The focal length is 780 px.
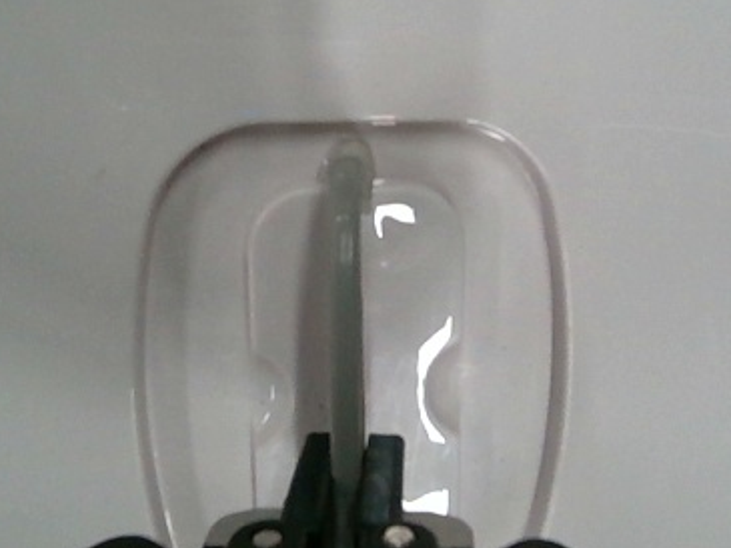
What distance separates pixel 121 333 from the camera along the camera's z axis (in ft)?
0.600

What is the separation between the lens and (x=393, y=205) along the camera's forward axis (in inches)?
7.18

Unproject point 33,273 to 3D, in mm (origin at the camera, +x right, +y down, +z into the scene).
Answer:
(-73, 0, 175)

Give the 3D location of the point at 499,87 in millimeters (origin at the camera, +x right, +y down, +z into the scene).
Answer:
(31, -43, 174)

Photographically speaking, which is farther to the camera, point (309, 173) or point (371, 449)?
point (309, 173)

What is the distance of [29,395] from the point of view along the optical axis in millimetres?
182

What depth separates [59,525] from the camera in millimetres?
191

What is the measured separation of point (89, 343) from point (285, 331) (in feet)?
0.146

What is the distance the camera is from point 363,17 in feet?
0.538

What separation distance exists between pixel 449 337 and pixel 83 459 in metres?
0.091

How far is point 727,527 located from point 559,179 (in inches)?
4.36

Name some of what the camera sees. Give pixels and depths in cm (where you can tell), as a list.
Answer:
- thin clear handle (343,307)
- white lid (55,87): 16.3 cm

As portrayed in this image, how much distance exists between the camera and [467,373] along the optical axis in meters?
0.198

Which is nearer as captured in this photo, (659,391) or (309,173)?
(309,173)

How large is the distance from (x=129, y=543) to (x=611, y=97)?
0.444ft

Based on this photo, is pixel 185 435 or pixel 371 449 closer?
pixel 371 449

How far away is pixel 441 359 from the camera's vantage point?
196mm

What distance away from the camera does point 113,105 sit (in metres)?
0.165
